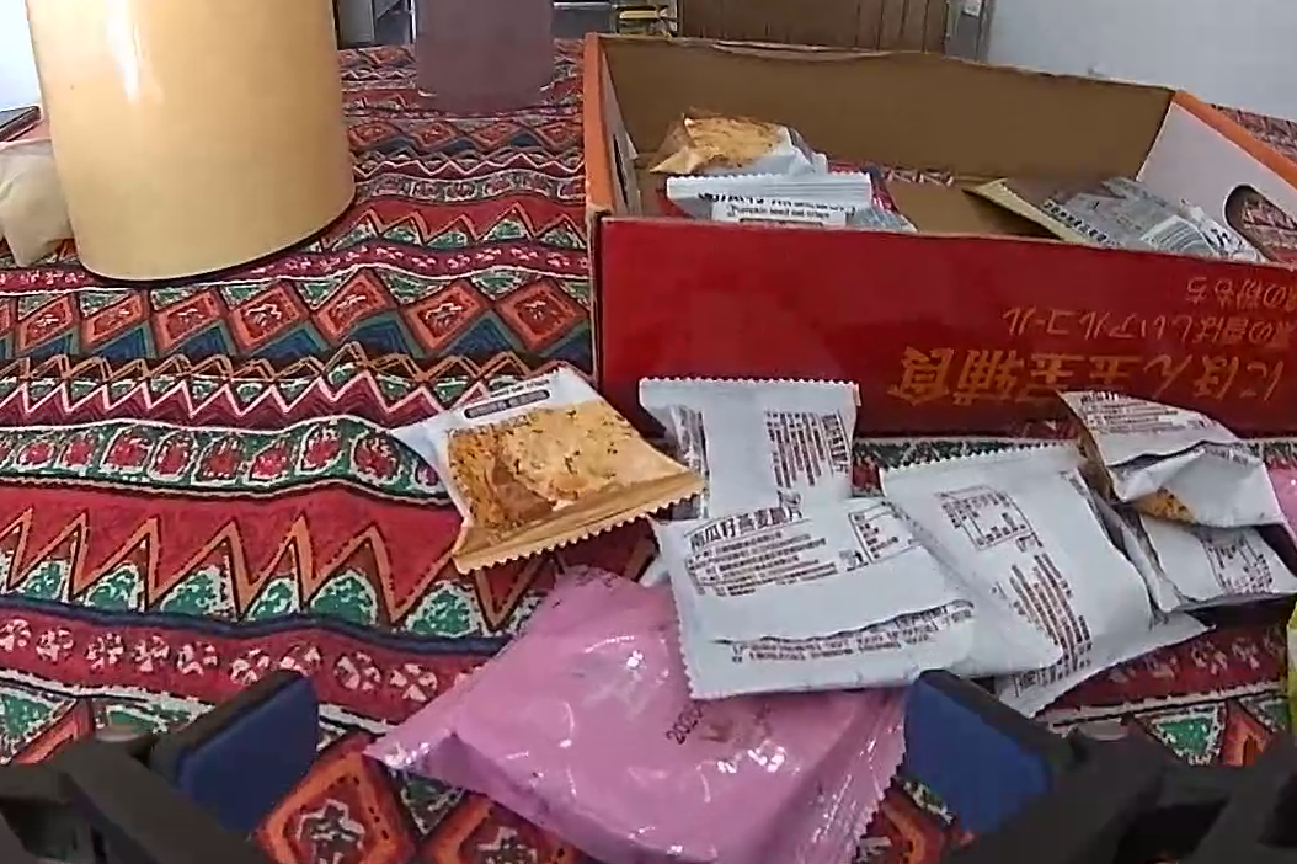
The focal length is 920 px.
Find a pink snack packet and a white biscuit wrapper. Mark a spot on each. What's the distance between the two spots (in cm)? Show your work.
Pink snack packet: pixel (745, 805), depth ~ 15.5 cm
White biscuit wrapper: pixel (772, 444), depth ~ 24.5 cm
Gap across the image ~ 6.8 cm
Depth gap = 24.5 - 15.5 = 9.0 cm
Total distance = sqrt(gap across the image**2 + depth gap**2) = sqrt(6.8**2 + 9.0**2) = 11.3 cm
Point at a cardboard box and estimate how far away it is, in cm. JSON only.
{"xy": [964, 321], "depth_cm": 24.8}
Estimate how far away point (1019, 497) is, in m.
0.219
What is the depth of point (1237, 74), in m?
1.047
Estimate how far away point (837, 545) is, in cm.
20.4
